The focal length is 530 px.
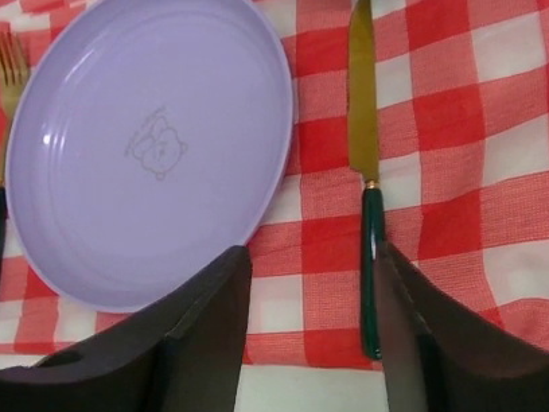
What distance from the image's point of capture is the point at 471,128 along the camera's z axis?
24.4 centimetres

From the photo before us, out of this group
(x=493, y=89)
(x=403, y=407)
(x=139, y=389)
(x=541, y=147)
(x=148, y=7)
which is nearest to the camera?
(x=139, y=389)

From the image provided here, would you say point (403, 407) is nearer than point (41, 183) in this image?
Yes

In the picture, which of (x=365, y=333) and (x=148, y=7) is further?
(x=148, y=7)

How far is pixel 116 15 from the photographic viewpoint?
0.344 meters

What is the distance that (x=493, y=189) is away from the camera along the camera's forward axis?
220 millimetres

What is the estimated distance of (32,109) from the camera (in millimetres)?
356

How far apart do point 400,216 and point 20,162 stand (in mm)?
244

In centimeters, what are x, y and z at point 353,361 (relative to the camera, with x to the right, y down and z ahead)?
(3.8, 7.4, 25.3)

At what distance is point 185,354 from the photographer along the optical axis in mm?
83

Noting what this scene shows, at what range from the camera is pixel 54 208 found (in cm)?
34.8

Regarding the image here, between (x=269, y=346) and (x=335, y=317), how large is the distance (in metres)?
0.038

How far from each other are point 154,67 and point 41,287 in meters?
0.153

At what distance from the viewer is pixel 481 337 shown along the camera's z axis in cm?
7.9

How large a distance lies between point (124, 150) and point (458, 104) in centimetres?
20.3

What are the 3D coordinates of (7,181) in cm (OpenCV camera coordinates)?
(-16.4, -1.6, 34.6)

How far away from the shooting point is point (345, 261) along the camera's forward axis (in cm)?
26.3

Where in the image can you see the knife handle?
(369, 265)
